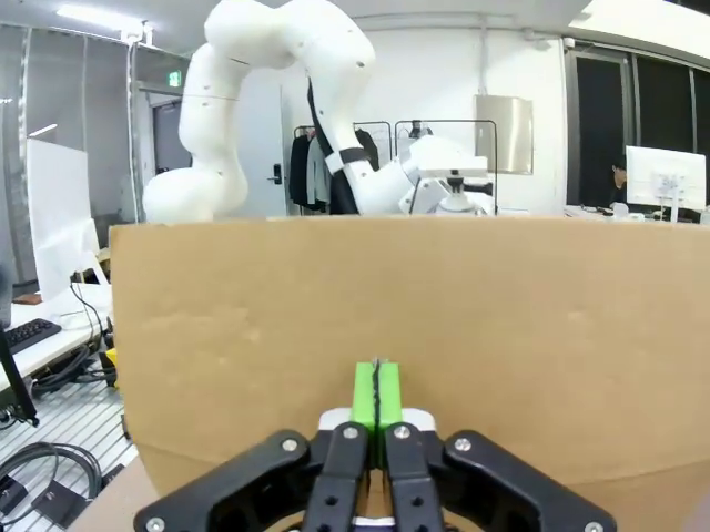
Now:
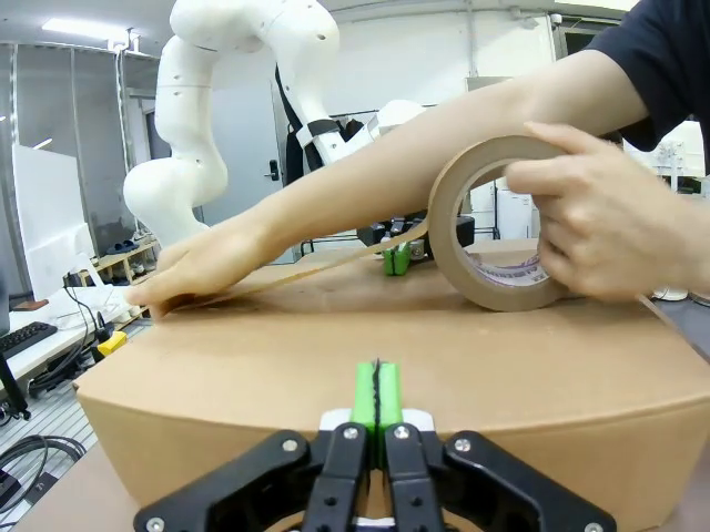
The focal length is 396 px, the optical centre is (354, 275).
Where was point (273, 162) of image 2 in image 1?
[277, 166]
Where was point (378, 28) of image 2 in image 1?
[392, 39]
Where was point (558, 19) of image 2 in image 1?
[571, 43]
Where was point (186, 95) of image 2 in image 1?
[214, 107]
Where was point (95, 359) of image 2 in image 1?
[103, 365]
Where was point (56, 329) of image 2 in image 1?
[59, 329]
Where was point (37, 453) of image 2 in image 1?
[43, 460]
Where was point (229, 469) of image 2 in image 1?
on the gripper
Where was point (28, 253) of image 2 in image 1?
[37, 250]
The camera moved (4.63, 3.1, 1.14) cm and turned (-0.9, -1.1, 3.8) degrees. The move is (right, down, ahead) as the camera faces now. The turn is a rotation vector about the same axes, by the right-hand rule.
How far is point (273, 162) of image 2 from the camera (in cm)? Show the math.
Same point in image 1: (277, 166)
Lens distortion: small
Corrected for the turn = (277, 166) rotated by (0.9, 1.1, -3.8) degrees = (277, 165)
Parallax in x = 277 - 273 = 4 px, too small to triangulate
Depth: about 375.4 cm
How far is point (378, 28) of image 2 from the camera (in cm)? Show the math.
Same point in image 1: (392, 39)
Lens distortion: too large to triangulate
Depth: about 344.3 cm
